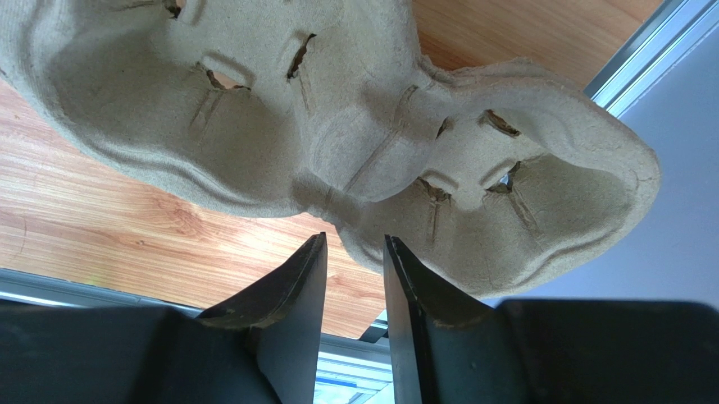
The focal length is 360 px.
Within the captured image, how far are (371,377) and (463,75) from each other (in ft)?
1.202

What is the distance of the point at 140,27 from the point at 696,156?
0.805ft

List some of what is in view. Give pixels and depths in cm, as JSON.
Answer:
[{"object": "pulp tray", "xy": [253, 127], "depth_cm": 14.3}]

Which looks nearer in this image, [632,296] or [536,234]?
[536,234]

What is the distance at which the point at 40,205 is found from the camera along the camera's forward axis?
0.217 m

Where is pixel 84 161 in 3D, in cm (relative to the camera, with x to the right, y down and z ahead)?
(-14.5, -2.1, 19.3)

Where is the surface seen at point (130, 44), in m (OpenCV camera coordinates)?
(-0.076, -0.053, 0.121)

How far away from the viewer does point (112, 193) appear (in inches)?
8.21

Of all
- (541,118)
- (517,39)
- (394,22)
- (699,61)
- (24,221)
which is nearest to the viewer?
(394,22)

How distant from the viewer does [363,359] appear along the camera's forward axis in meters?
0.365

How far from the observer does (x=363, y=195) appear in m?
0.131

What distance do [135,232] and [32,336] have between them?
9.04 inches

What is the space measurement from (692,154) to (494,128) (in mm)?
108

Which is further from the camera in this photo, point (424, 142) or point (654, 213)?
point (654, 213)

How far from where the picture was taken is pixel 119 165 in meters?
0.124

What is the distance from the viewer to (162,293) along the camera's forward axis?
0.937ft

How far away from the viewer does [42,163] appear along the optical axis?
193 millimetres

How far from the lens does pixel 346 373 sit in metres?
0.386
